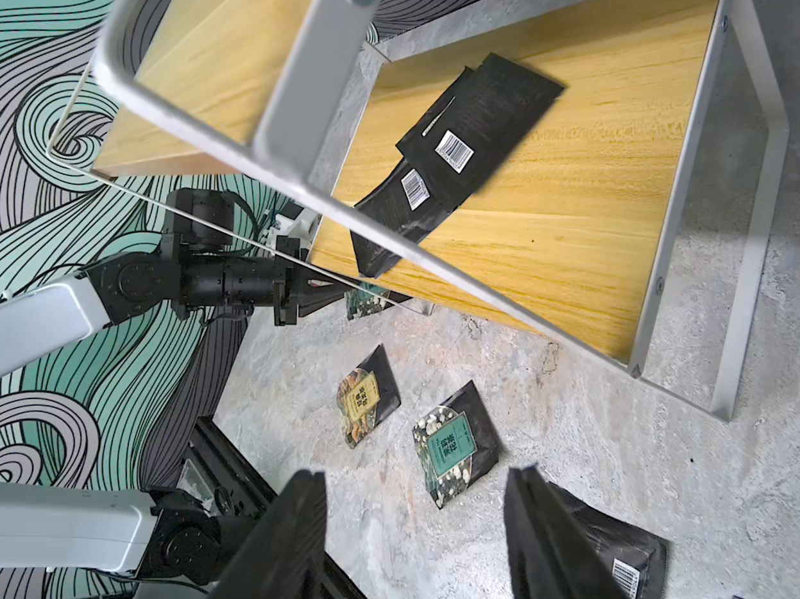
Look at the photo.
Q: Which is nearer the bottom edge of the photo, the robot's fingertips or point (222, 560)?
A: Point (222, 560)
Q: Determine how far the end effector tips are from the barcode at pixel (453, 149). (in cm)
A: Approx. 22.6 cm
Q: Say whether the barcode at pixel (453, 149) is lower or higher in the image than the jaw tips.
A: Higher
